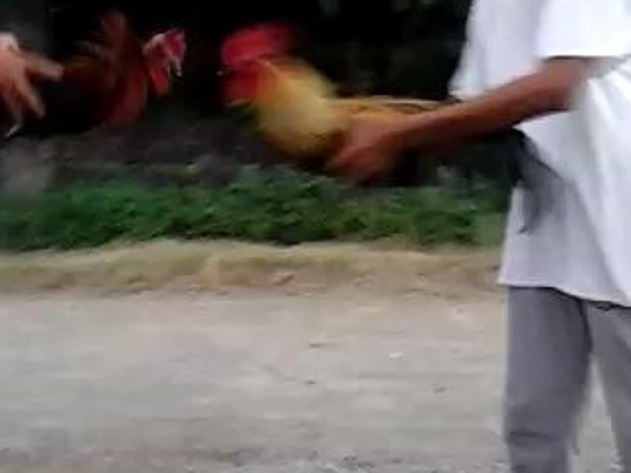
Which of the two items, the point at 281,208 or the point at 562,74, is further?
the point at 281,208

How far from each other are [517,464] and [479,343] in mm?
3233

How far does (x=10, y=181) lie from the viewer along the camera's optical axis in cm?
962

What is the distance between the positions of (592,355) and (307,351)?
10.7 feet

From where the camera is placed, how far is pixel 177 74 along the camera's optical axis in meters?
3.80

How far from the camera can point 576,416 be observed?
12.6 ft

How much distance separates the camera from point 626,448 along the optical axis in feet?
11.8

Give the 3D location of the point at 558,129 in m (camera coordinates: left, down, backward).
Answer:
(-0.45, -0.20, -3.57)

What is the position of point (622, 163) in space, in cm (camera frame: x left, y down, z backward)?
(-56, -14, -353)

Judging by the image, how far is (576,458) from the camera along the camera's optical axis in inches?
153

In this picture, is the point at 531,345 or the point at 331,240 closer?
the point at 531,345

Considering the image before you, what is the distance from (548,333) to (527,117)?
21.7 inches

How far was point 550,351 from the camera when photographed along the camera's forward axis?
3752mm

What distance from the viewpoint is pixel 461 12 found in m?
9.27

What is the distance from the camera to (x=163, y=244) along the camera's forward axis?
28.3 ft

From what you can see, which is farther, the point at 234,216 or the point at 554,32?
the point at 234,216

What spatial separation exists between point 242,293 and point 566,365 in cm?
437

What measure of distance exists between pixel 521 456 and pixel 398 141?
0.80 meters

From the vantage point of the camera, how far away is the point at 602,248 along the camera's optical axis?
3.56 m

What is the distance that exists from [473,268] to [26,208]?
87.9 inches

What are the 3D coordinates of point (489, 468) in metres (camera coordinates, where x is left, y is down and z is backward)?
(-0.49, 0.66, -5.43)
